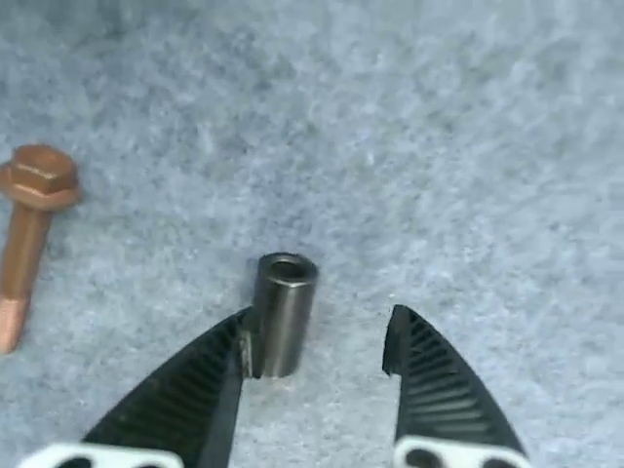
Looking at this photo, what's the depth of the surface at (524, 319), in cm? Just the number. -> 14.3
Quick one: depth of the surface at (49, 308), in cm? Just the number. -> 14.7
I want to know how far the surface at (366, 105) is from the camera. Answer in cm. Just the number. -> 11.7
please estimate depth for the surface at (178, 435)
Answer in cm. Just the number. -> 8.1
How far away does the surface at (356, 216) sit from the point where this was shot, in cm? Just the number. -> 13.0
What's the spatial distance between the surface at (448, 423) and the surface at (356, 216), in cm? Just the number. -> 6.3
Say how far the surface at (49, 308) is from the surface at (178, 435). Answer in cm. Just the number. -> 9.3
